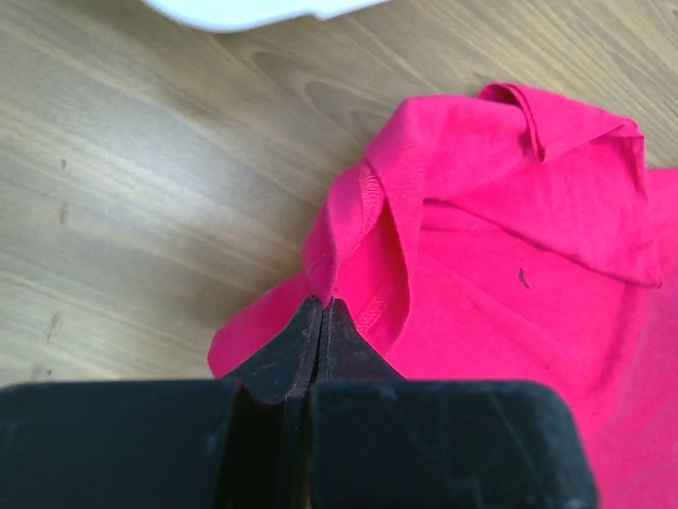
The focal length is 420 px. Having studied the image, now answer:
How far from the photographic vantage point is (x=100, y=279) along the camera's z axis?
0.738 ft

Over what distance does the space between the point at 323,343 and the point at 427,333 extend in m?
0.203

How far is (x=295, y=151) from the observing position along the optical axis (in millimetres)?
257

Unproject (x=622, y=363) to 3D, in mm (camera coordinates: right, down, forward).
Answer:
(242, 89, 354)

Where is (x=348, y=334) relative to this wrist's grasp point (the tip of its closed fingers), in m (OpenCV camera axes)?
(0.007, 0.003, -0.044)

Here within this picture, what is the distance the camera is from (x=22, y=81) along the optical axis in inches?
8.16

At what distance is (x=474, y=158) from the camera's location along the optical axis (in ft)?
0.894

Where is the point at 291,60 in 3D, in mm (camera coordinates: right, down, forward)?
(-31, -122, 253)

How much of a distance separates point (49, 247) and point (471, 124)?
253 millimetres

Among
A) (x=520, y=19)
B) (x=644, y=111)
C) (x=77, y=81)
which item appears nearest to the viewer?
(x=77, y=81)

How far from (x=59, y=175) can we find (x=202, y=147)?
0.244 feet

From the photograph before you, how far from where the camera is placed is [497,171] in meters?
0.283

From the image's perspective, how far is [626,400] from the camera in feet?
1.200

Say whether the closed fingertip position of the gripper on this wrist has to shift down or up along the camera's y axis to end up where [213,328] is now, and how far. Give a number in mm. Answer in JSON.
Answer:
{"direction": "down", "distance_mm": 24}

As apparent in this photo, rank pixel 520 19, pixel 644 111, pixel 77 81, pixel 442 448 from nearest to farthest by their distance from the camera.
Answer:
pixel 442 448
pixel 77 81
pixel 520 19
pixel 644 111

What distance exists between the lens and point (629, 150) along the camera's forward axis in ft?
1.094

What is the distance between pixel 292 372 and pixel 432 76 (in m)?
0.263

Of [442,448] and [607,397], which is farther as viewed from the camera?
[607,397]

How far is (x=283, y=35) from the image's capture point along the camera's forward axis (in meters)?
0.250

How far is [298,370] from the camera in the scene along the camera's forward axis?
0.083 meters

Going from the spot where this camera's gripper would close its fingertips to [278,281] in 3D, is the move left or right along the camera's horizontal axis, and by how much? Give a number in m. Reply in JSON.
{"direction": "left", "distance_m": 0.034}

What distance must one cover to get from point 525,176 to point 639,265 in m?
0.141

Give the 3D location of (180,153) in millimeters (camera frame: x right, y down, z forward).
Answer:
(-92, -61, 235)

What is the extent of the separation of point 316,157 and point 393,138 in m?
0.063

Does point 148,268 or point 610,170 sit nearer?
point 148,268

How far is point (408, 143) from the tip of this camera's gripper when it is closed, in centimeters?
10.8

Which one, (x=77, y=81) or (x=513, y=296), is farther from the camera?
(x=513, y=296)
